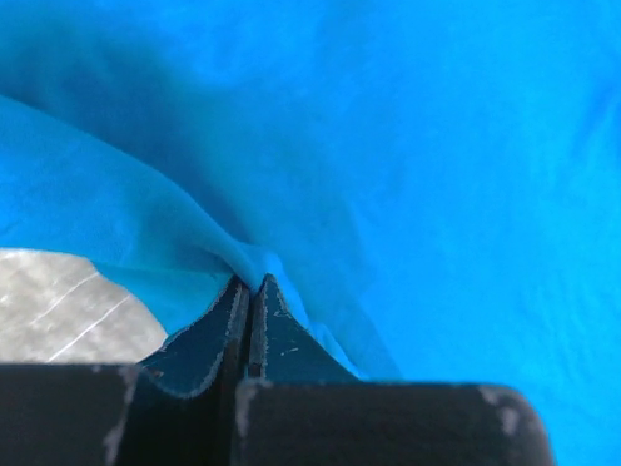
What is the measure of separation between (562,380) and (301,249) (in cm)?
26.8

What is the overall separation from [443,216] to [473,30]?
10.4 centimetres

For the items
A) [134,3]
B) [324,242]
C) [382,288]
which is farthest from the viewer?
[382,288]

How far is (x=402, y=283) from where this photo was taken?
0.312m

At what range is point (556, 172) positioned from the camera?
0.313 metres

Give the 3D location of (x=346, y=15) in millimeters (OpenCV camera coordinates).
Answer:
(17, -102, 230)

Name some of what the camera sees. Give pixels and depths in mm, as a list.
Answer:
- teal shirt (378, 109): 256 mm

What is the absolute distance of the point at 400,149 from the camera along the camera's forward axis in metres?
0.271

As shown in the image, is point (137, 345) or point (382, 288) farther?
point (382, 288)

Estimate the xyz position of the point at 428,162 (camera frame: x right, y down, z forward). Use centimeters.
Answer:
(6.6, -4.0, 28.0)

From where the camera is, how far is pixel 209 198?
0.810 ft

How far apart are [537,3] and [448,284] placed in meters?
0.169

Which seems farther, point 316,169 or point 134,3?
point 316,169

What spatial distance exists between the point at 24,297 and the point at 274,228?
133 mm

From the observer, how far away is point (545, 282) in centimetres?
35.2

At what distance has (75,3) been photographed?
0.191 meters

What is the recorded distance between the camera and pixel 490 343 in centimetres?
36.2

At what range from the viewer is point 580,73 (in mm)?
287
